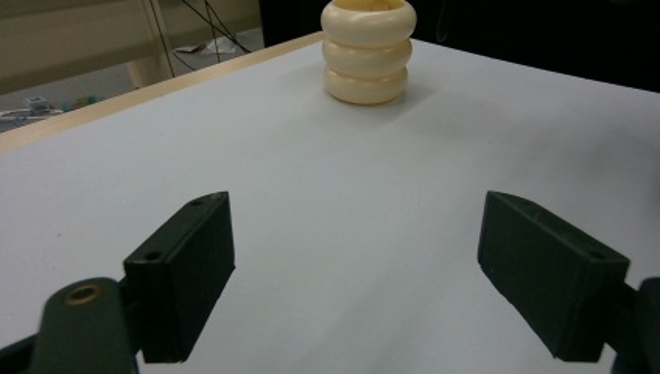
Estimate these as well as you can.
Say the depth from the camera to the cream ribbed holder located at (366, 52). about 0.353 metres
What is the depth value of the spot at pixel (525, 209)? about 0.087 metres
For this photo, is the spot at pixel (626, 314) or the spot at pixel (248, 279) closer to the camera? the spot at pixel (626, 314)
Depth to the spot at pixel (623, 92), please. about 0.421 metres
